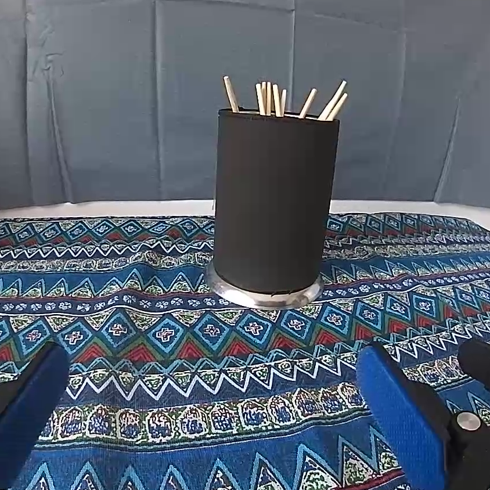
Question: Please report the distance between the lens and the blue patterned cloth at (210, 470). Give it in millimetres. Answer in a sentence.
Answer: From where the picture was taken, the blue patterned cloth at (210, 470) is about 166 millimetres away.

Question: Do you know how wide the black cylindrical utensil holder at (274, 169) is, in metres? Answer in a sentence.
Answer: Side to side, the width of the black cylindrical utensil holder at (274, 169) is about 0.099 metres.

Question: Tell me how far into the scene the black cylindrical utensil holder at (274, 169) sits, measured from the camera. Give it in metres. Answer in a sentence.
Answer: The black cylindrical utensil holder at (274, 169) has a depth from the camera of 0.270 metres.

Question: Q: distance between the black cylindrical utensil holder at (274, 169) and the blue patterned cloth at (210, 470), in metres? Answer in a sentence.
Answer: The straight-line distance between the black cylindrical utensil holder at (274, 169) and the blue patterned cloth at (210, 470) is 0.214 metres.

